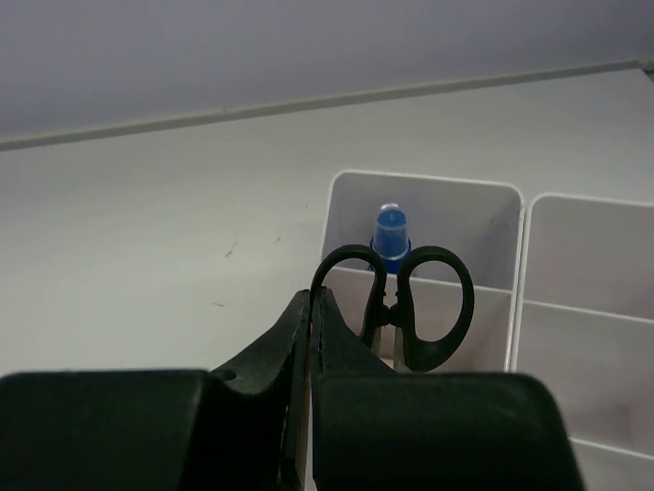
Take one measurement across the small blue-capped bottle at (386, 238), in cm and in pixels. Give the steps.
Physical span: about 1.8 cm
Edges: (372, 238), (408, 238)
Apparent span = 408 - 372 = 36 px
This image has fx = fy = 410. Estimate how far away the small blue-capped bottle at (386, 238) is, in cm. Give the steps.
Depth = focal length * physical span / apparent span = 410 * 1.8 / 36 = 20.5 cm
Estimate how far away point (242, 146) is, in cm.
44.8
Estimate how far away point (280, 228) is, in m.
0.372
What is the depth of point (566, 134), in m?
0.401
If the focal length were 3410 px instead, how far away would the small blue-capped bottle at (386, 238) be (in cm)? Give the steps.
Depth = focal length * physical span / apparent span = 3410 * 1.8 / 36 = 170.5 cm
